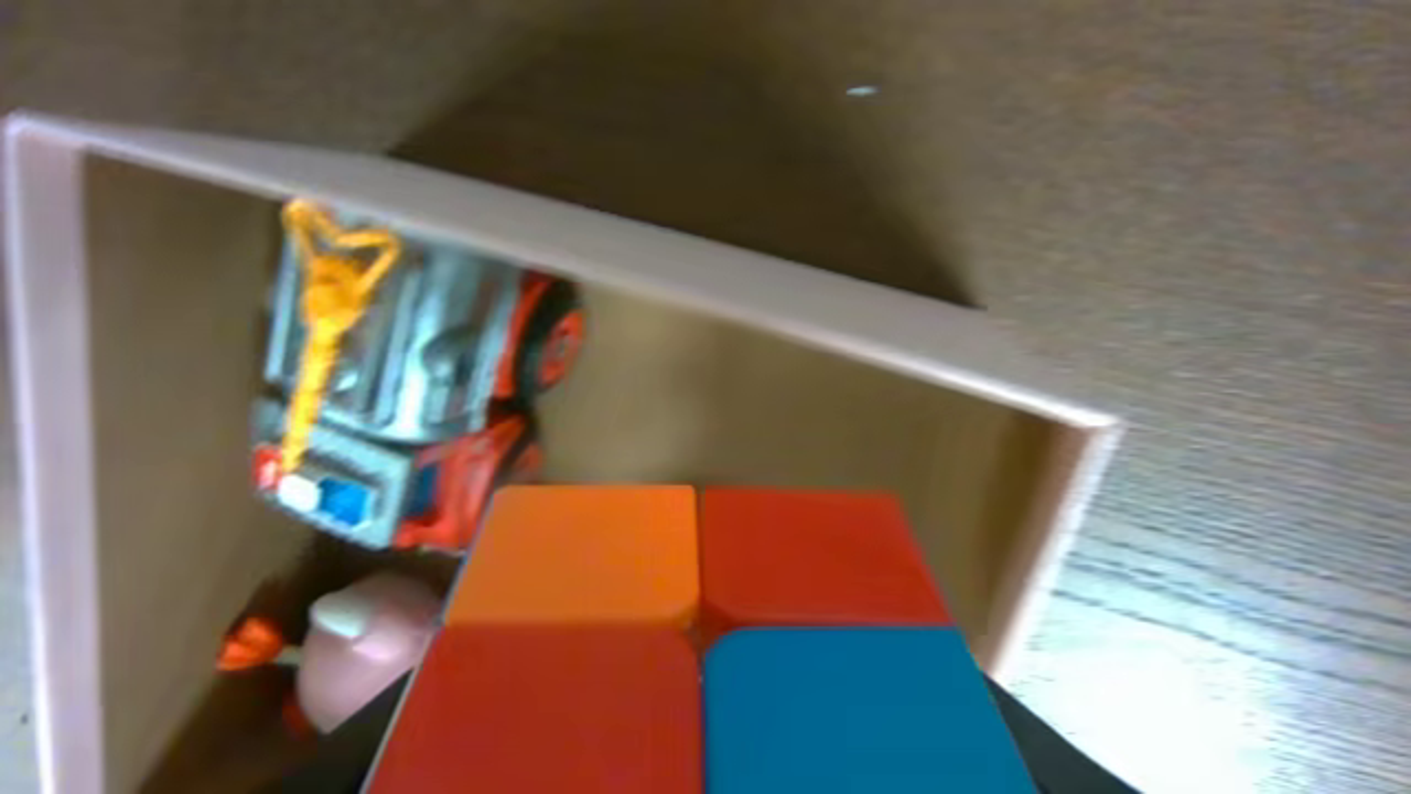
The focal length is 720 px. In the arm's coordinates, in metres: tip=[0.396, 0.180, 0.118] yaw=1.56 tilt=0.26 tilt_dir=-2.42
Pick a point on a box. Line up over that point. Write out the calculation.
Box: at (777, 373)
Spot straight below the gripper: (775, 417)
Error right in the image ≈ 0.000 m
Error up in the image ≈ 0.013 m
Image right, in the arm's axes = (cos(yaw), sin(yaw)) = (cos(1.56), sin(1.56)) = (0.011, 1.000)
Image up, in the arm's axes = (-sin(yaw), cos(yaw)) = (-1.000, 0.011)
Move = error right · image right + error up · image up = 0.000 · (0.011, 1.000) + 0.013 · (-1.000, 0.011) = (-0.013, 0.000) m
Target = tip + move = (0.396, 0.180) + (-0.013, 0.000) = (0.383, 0.180) m
Distance to move = √((-0.013)² + 0.000²) = 0.013 m
Lined up before moving (within 0.02 m)? 0.013 < 0.02, so yes
